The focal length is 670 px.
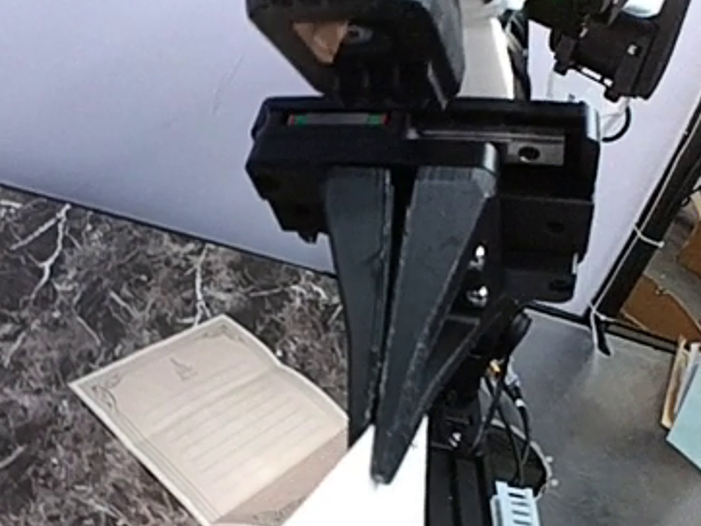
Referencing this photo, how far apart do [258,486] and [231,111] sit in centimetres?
44.2

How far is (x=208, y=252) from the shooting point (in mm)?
741

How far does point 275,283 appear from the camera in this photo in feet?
2.404

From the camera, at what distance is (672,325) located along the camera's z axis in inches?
78.14

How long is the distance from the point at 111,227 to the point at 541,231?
0.623 metres

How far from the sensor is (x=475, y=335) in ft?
0.663

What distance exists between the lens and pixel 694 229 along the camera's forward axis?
3471 millimetres

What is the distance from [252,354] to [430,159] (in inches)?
18.64

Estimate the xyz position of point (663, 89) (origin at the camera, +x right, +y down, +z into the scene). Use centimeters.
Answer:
(37.6, -20.7, 72.1)

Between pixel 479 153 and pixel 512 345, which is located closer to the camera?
pixel 479 153

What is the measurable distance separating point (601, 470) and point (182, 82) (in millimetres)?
629

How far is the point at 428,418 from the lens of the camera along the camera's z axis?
61.8 centimetres

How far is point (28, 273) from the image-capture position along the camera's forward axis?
23.99 inches

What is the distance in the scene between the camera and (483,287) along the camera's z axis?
0.194 meters

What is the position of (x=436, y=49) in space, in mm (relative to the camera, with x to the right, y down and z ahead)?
(18, -44, 131)

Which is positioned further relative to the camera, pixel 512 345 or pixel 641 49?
pixel 512 345

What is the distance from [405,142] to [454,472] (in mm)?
460

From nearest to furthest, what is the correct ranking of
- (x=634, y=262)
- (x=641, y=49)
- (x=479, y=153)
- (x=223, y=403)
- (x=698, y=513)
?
(x=479, y=153) → (x=641, y=49) → (x=223, y=403) → (x=698, y=513) → (x=634, y=262)

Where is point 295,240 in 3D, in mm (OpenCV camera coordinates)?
(-70, -28, 838)

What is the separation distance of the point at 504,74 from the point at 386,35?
9.2cm

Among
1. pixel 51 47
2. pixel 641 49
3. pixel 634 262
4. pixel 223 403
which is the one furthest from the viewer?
pixel 634 262

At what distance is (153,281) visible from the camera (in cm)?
66.7
